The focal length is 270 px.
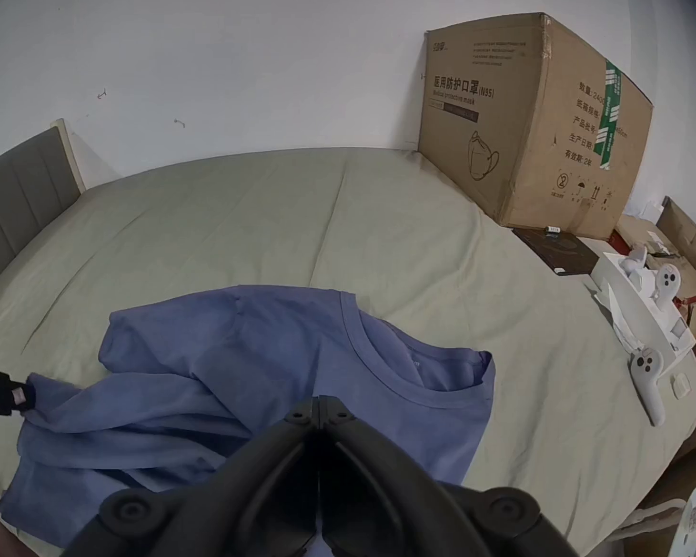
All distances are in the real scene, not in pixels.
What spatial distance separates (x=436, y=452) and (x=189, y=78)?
3.859ft

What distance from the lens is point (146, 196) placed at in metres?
0.616

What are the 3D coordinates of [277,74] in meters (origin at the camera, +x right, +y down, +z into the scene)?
(-0.222, -0.714, 0.748)

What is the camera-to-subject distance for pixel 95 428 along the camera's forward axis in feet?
0.468

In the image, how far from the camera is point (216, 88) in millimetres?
732

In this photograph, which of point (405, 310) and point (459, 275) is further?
point (459, 275)

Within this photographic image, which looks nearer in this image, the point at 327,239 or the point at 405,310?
the point at 405,310

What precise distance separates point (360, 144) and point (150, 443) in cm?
106.9

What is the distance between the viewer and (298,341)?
0.261m

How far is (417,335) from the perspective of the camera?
12.36 inches

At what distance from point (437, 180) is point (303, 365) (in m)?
0.679

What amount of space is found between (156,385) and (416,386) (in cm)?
24.4

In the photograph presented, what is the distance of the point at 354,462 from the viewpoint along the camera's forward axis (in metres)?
0.066

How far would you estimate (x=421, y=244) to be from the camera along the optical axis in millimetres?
460

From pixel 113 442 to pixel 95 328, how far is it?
0.720 ft

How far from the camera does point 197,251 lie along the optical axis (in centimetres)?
41.4

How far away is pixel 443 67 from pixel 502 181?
18.84 inches

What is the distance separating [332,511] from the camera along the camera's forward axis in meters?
0.075

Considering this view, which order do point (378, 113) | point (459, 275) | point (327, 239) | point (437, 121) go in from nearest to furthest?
1. point (459, 275)
2. point (327, 239)
3. point (437, 121)
4. point (378, 113)

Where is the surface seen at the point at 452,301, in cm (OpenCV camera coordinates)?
(14.6, 3.1, 36.1)

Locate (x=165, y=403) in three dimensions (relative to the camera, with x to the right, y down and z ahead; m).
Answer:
(-0.155, 0.108, 0.180)

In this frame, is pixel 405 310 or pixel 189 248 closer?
pixel 405 310

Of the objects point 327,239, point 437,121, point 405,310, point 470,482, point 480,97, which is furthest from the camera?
point 437,121
